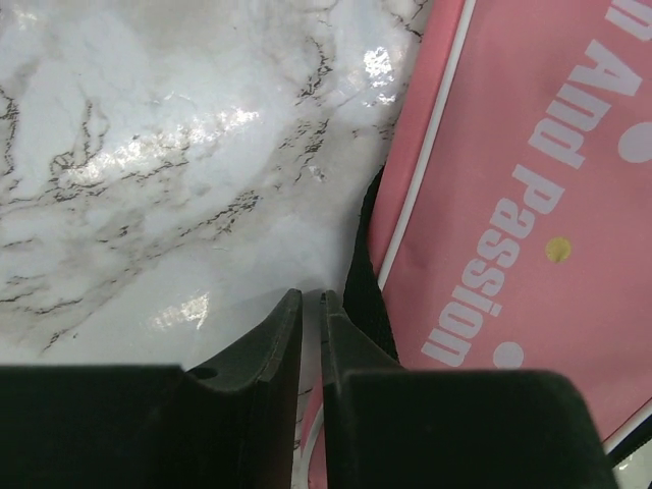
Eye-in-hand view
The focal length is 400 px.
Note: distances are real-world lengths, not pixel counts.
Can you measure the spot at (243,302) to the spot at (250,388)? Reply in plain English.
Answer:
Around 3.6 inches.
From the camera, how far is the spot at (94,207)? Reply in plain English.
Answer:
5.4 inches from the camera.
what's the real distance the spot at (527,22) to the spot at (188,188)
Reply in plain English.
Answer:
approx 4.8 inches
How far is the spot at (458,20) from the spot at (94,207)? Reply in plain English.
Answer:
They're about 5.3 inches apart.
Tell me if the spot at (243,302) is nearer to the camera than 8.7 inches. True or false?
Answer:
true
